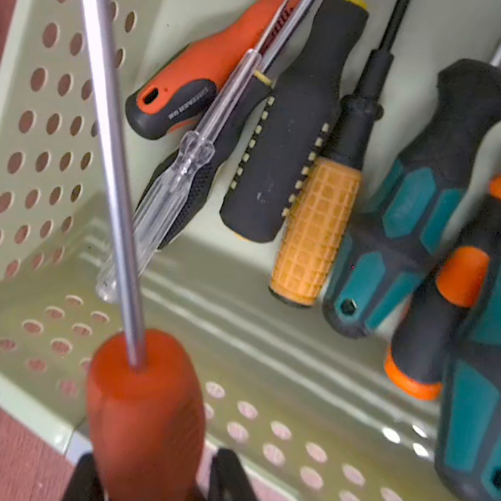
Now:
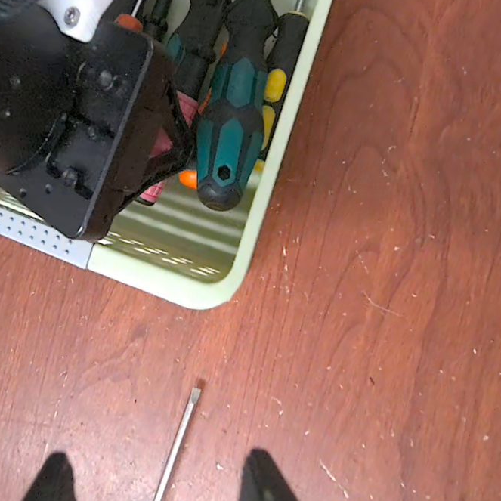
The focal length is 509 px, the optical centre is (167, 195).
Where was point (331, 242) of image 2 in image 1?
out of view
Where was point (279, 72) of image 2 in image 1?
out of view
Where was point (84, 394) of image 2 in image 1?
out of view
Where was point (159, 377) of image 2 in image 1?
out of view
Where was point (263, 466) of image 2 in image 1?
on the gripper
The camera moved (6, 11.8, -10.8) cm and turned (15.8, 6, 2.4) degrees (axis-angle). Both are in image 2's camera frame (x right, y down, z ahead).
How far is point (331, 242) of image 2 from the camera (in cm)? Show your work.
Match in image 1: out of view, so can't triangulate
Depth ~ 27.1 cm
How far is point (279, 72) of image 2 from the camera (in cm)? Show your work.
Match in image 1: out of view, so can't triangulate
Depth ~ 26.2 cm
